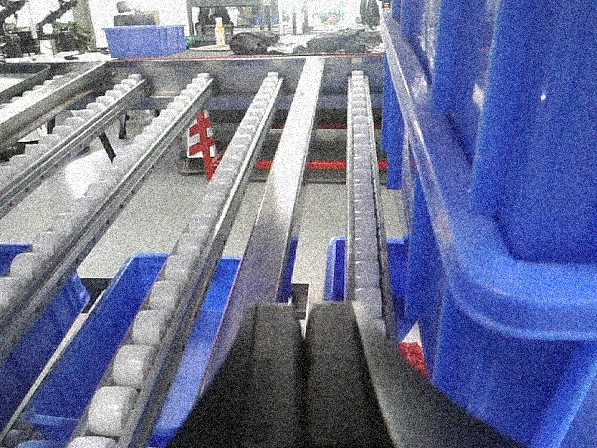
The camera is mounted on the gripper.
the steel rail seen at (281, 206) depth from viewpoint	49.3 cm
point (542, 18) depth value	13.3 cm
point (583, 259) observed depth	14.7 cm
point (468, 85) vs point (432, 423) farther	point (468, 85)
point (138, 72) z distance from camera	100.5 cm
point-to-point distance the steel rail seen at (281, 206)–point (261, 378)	40.9 cm
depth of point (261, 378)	8.5 cm
